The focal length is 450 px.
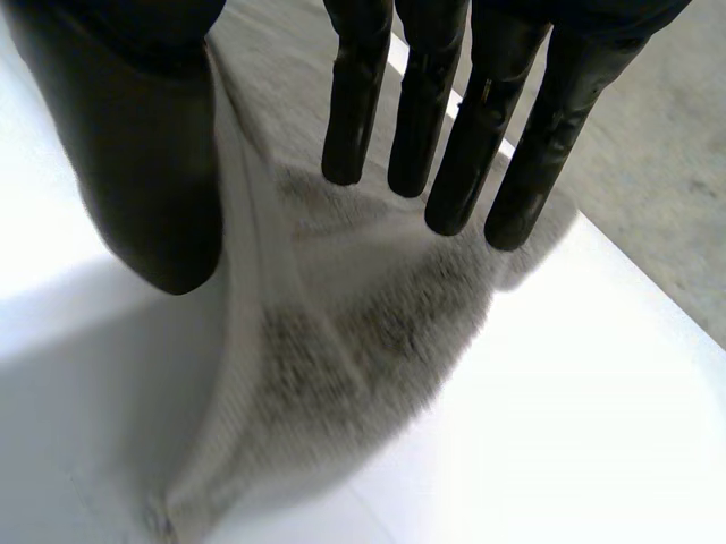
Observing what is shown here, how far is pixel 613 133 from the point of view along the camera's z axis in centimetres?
53.1

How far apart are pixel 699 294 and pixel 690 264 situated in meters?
0.038

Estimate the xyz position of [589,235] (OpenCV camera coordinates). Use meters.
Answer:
(0.274, -0.039, 0.528)

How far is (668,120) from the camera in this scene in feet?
1.641

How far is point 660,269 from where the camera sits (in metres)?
0.547

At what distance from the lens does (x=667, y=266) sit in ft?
1.779

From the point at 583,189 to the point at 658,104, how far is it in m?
0.120

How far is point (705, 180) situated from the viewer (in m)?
0.498

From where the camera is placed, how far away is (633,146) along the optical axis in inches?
20.66

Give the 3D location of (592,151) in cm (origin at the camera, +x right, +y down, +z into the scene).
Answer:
(28.9, -14.5, 54.8)

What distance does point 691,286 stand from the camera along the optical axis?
53.6 centimetres

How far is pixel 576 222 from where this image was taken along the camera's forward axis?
0.528 metres

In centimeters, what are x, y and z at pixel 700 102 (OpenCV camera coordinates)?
(37.1, -18.0, 48.1)

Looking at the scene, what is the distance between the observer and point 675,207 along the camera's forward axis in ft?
1.708

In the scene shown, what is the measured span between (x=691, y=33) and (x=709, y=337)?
0.338 m
